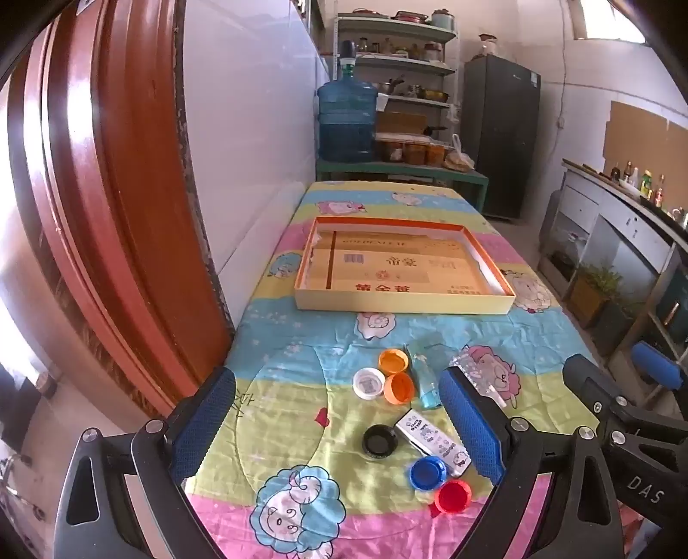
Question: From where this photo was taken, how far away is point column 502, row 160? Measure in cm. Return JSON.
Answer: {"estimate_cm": 170.5}

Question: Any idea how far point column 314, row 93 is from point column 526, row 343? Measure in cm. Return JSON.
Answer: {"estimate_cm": 111.0}

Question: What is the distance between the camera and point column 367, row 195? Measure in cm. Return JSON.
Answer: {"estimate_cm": 72.2}

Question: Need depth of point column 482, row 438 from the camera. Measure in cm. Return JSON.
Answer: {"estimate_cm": 6.7}

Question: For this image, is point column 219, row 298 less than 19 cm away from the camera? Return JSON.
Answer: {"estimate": false}

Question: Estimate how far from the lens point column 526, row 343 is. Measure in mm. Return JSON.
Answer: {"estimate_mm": 286}

